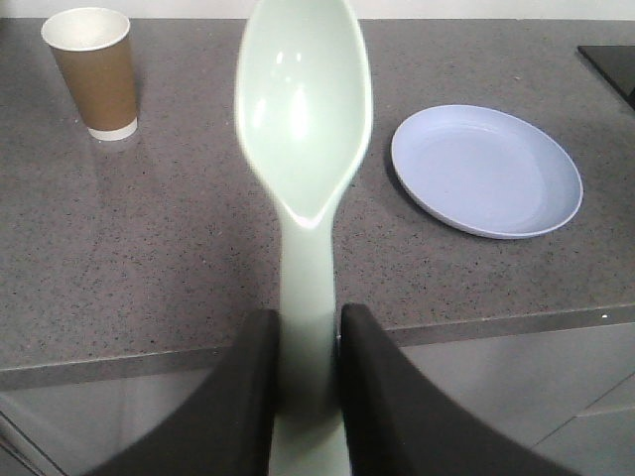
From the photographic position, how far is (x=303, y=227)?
0.13 metres

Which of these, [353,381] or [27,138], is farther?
[27,138]

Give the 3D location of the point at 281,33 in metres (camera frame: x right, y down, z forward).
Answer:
(-0.007, -0.052, 0.140)

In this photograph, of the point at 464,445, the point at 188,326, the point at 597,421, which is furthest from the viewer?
the point at 597,421

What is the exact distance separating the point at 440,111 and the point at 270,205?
0.28 m

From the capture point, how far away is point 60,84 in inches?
26.63

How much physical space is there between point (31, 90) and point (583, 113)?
2.585 feet

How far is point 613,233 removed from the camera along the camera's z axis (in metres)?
0.57

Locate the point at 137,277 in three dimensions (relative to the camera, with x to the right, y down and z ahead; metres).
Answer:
(-0.166, 0.060, 0.483)

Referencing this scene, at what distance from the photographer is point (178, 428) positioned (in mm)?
68

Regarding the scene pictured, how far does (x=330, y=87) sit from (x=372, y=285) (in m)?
0.38

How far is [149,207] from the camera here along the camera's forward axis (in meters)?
0.54

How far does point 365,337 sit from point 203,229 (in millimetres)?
449

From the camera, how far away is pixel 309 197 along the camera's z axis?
0.13 metres

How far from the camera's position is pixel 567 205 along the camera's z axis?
56.5 cm

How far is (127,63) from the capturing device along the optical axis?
553 mm

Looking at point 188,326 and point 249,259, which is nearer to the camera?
point 188,326

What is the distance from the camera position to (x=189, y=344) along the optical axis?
1.446ft

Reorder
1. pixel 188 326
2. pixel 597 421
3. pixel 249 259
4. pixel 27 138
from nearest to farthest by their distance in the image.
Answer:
pixel 188 326 → pixel 249 259 → pixel 27 138 → pixel 597 421

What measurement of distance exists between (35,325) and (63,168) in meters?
0.21

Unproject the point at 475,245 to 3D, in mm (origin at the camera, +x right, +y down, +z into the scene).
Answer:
(189, 32, 545)

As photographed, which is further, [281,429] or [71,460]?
[71,460]
